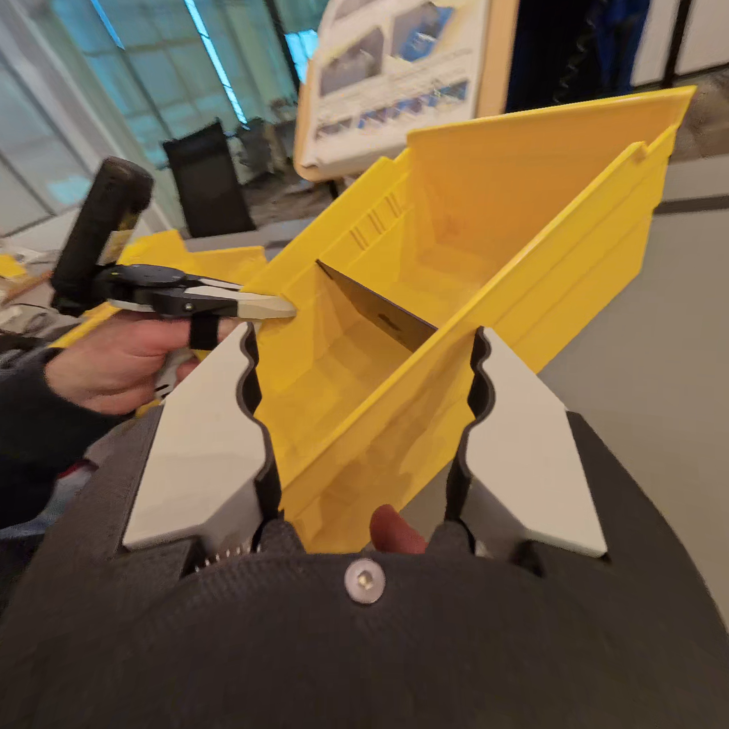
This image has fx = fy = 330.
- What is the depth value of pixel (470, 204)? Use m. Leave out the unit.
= 0.293
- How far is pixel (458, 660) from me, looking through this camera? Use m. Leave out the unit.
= 0.044
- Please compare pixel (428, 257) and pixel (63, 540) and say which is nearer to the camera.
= pixel (63, 540)
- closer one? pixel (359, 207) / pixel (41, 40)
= pixel (359, 207)
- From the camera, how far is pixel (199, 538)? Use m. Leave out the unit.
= 0.061
